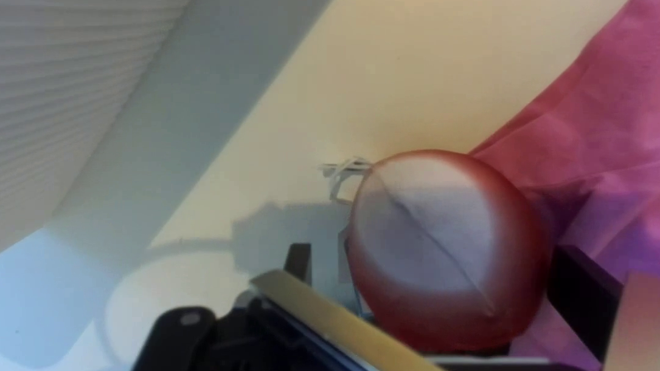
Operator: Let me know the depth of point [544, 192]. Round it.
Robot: 19 cm
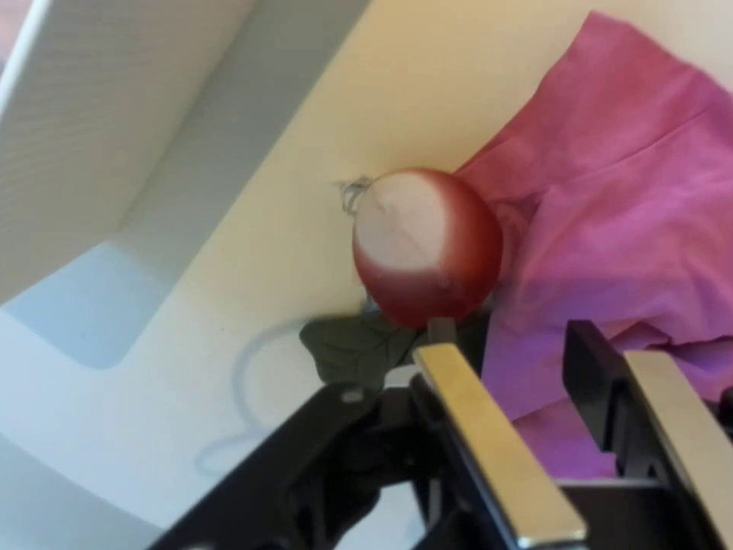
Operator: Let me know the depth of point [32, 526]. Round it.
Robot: 52 cm
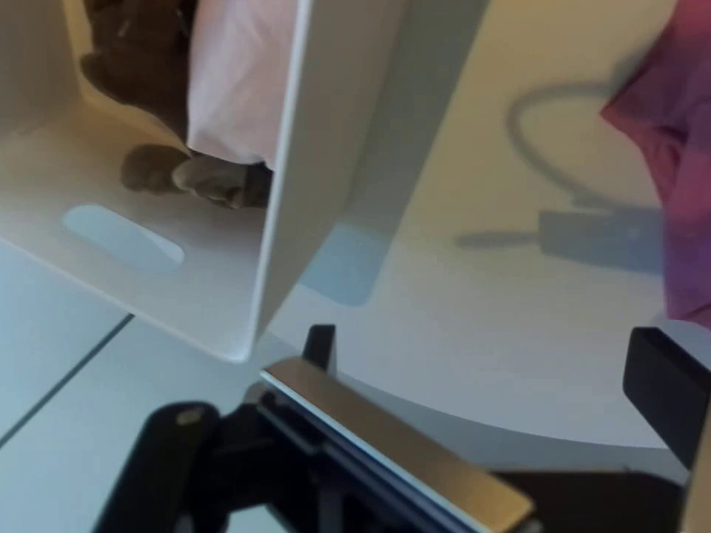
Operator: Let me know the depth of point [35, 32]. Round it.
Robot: 44 cm
